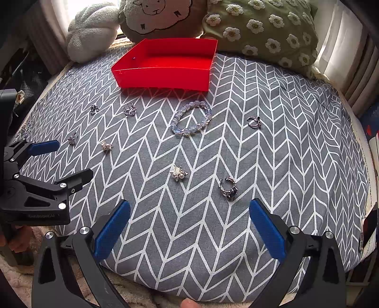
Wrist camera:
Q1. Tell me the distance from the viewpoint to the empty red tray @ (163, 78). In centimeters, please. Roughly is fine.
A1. 24 cm

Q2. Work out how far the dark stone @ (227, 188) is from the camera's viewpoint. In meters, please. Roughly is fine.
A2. 0.18 m

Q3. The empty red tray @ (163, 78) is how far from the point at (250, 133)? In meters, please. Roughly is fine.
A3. 0.18 m

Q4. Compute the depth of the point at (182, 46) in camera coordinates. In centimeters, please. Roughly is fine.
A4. 31 cm

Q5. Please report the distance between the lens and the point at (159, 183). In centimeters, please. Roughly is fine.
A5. 18 cm

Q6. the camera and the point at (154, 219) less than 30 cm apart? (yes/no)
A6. yes

